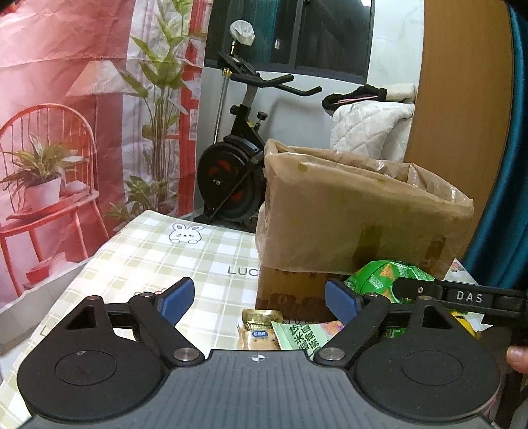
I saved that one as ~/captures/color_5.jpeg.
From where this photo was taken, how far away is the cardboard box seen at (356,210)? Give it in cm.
26.1
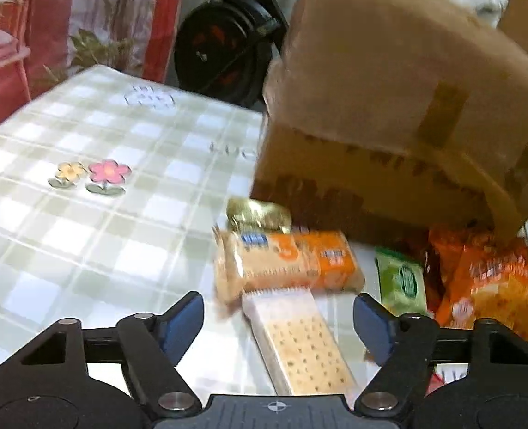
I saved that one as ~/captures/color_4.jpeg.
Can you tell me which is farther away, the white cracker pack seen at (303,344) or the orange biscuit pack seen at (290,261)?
orange biscuit pack
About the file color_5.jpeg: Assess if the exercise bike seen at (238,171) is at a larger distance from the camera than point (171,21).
Yes
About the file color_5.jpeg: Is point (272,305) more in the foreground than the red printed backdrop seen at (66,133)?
Yes
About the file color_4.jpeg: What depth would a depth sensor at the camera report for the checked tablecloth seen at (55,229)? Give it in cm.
24.3
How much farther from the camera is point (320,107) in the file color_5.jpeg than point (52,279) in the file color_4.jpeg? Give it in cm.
100.4
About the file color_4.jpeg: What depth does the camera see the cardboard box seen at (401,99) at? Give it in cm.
23.4
